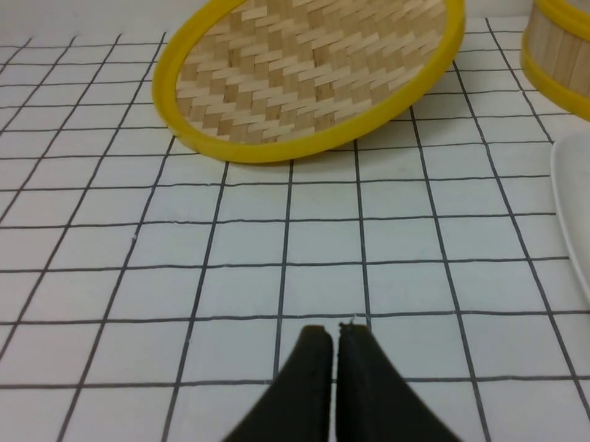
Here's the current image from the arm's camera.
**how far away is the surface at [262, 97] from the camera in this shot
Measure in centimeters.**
Approximately 46.2 cm

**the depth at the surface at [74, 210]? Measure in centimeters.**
Approximately 38.2 cm

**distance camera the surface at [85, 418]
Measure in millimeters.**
Approximately 261 mm

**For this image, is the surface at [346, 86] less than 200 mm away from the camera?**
No

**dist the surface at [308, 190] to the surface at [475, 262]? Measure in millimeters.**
Approximately 123 mm

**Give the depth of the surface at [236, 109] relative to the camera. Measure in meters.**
Approximately 0.454 m

